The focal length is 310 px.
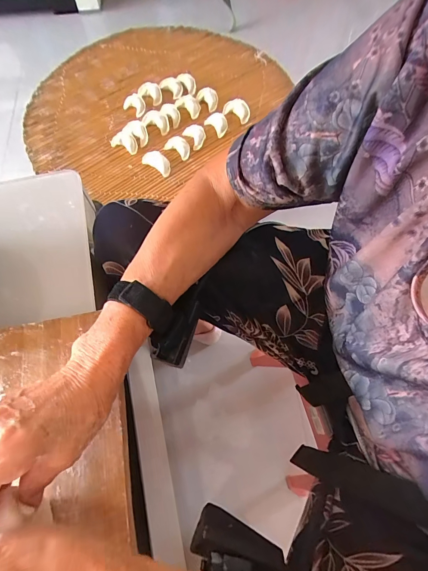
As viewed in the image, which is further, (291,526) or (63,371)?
(291,526)

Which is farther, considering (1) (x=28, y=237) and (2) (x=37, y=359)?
(1) (x=28, y=237)

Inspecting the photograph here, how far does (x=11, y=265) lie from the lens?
407mm

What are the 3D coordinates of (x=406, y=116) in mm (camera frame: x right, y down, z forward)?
(115, -101, 185)

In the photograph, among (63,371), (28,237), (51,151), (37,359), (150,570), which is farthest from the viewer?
(51,151)

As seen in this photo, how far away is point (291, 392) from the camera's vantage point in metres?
0.720

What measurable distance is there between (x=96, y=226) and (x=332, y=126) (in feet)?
0.951

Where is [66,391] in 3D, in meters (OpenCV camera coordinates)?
(-0.109, 0.078, 0.229)

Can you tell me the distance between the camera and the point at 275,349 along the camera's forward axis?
38.9 cm

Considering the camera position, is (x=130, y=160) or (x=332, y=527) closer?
(x=332, y=527)

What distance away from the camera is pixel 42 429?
0.203 meters

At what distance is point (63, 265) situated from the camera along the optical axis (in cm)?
41.0

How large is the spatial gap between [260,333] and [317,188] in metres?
0.188

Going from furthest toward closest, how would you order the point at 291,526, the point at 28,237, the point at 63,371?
the point at 291,526, the point at 28,237, the point at 63,371

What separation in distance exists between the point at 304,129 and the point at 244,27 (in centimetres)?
149.8

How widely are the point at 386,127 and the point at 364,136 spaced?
0.015 meters

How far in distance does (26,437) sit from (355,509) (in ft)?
1.056

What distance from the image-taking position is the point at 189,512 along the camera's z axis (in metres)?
0.589

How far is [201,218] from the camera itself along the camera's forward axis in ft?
0.980

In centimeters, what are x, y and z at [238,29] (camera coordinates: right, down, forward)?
(10.7, -110.6, 134.3)

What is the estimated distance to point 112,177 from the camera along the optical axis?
2.108 ft

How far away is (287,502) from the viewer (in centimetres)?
63.3

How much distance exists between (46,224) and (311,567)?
18.67 inches
